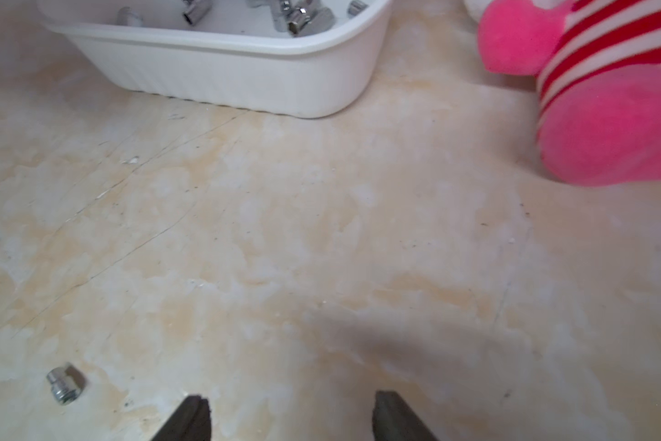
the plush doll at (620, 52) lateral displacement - right 13.9 cm
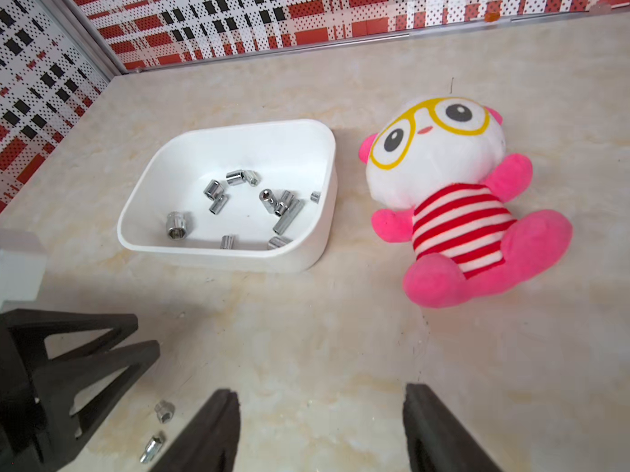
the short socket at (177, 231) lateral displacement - left 17.8 cm
